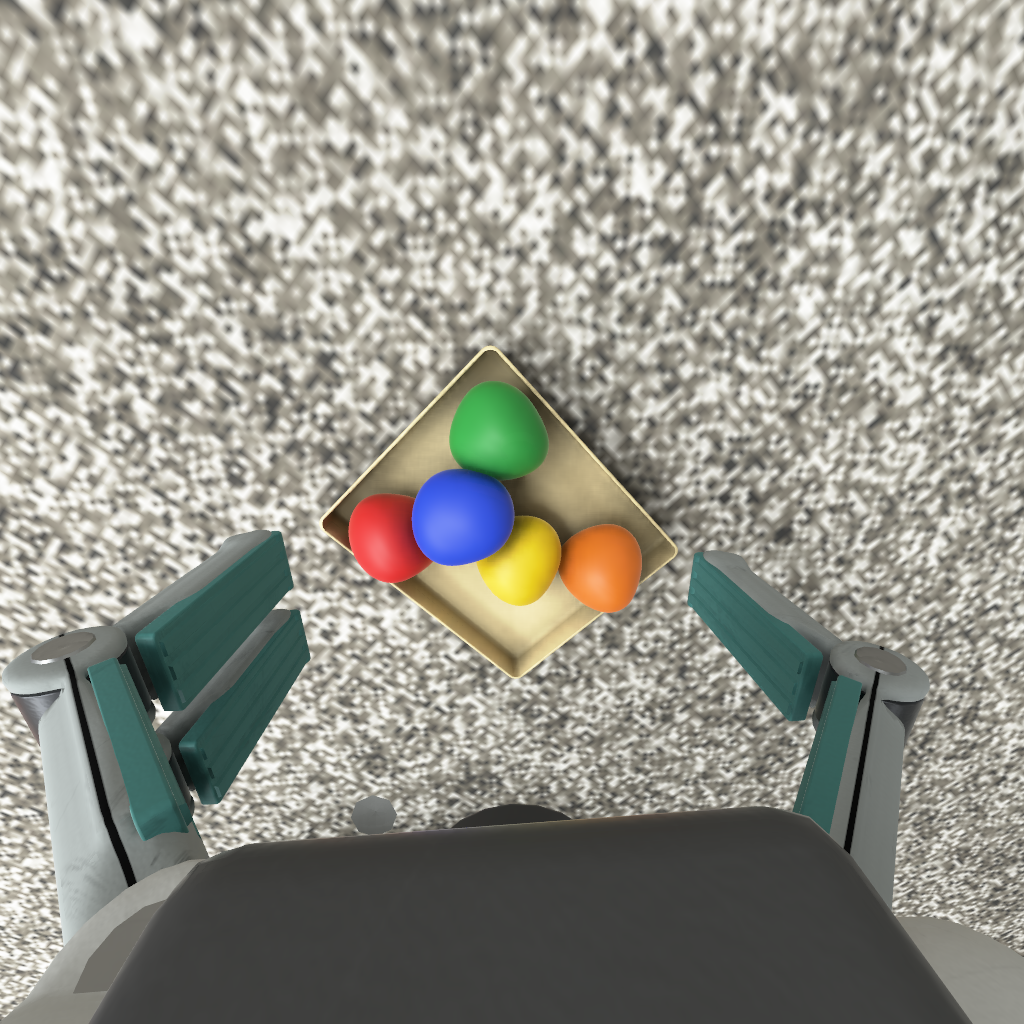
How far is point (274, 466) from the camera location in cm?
39.0

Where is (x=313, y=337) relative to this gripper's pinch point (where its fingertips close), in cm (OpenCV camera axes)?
(-16.0, -16.8, 22.1)

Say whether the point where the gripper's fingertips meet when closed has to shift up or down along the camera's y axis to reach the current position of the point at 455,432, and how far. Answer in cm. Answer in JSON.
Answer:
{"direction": "up", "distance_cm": 8.5}

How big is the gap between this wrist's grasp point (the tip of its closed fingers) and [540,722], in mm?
463

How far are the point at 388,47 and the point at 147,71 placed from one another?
0.534 feet

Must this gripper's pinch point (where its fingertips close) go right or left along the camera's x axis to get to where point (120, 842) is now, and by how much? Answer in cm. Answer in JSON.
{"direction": "left", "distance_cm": 3.7}

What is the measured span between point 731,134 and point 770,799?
77.6cm

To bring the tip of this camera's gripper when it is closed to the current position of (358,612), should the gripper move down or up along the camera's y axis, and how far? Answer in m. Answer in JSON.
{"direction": "down", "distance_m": 0.084}

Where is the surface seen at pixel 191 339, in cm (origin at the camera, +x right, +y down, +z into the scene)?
(-26.2, -14.1, 34.8)

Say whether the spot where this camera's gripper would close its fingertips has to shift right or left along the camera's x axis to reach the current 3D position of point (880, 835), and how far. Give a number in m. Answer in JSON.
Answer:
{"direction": "right", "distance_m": 0.054}

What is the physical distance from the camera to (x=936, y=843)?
667mm

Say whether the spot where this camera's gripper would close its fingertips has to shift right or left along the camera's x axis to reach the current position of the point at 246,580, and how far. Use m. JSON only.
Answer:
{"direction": "left", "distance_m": 0.059}

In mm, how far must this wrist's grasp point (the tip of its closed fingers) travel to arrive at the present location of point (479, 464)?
205

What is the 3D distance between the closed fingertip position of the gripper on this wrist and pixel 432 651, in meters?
0.381

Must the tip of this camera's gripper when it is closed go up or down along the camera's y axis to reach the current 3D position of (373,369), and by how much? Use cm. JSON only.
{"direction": "up", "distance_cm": 14.5}

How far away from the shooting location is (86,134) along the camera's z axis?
296mm

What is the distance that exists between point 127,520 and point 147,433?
93 mm

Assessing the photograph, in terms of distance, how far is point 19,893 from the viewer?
59.4 cm

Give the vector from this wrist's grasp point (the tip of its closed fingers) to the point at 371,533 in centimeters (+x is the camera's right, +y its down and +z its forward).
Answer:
(-10.9, -0.6, 21.1)

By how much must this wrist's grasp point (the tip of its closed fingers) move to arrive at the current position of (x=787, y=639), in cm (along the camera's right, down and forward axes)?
(6.3, 0.4, -4.0)
